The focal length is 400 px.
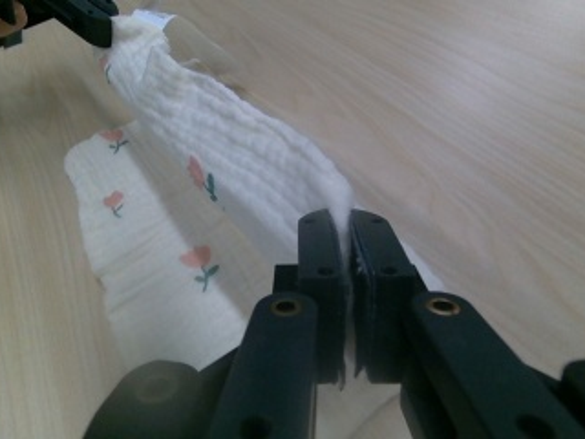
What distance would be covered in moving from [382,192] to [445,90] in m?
0.106

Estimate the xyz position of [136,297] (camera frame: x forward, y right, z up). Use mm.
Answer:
(216, -84, -42)

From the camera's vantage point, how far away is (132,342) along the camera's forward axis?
0.654ft

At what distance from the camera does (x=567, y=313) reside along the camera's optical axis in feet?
0.559

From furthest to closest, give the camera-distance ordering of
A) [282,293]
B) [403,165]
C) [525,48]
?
[525,48], [403,165], [282,293]

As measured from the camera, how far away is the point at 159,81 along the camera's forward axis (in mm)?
208

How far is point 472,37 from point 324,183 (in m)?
0.260

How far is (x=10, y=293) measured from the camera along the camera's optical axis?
0.765 feet

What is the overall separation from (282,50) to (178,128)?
7.60 inches

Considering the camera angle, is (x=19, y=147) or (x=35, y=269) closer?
(x=35, y=269)

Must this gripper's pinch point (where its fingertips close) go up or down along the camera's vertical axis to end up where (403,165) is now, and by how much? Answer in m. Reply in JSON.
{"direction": "up", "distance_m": 0.039}

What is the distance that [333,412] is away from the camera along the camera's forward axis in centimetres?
16.3

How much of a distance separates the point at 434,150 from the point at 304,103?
10.5 cm

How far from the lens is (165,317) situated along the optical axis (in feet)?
0.673

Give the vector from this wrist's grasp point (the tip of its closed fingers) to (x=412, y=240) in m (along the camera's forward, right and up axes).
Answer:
(0.095, 0.051, -0.005)

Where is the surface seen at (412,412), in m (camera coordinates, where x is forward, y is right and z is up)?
(0.071, 0.022, -0.035)

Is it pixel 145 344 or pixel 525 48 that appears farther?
pixel 525 48

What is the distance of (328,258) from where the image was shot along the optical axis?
0.272ft

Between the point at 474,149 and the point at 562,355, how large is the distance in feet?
0.418

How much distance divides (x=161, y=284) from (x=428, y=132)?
0.616ft

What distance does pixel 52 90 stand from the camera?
37.8 centimetres

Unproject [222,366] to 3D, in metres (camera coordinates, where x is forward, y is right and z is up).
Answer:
(0.062, -0.011, -0.023)

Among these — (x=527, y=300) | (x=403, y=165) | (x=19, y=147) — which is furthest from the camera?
(x=19, y=147)

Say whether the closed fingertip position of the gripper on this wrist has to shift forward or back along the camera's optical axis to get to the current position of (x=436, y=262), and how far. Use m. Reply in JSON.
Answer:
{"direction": "forward", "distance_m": 0.085}

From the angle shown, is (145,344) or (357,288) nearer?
(357,288)

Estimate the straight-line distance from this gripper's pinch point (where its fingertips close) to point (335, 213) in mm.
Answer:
11

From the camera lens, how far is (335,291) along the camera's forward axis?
0.250 ft
